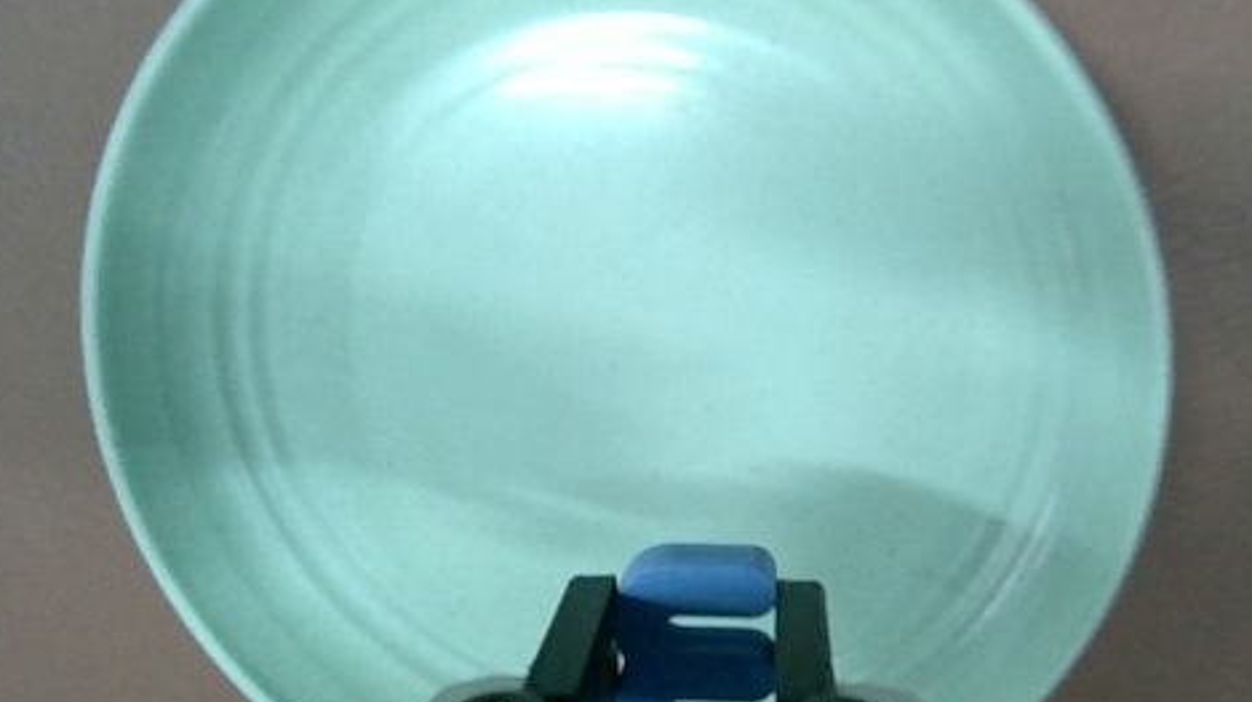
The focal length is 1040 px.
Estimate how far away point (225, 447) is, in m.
0.212
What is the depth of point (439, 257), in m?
0.206
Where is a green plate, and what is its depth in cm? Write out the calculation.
Pixel: (604, 188)
Endpoints: (86, 269), (1159, 279)
Size in pixels = sqrt((1159 - 86)^2 + (279 - 269)^2) = 1073 px
Physical size: about 19.2 cm
Distance = focal length * physical size / size in pixels = 1040 * 19.2 / 1073 = 18.6 cm
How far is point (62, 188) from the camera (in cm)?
21.7
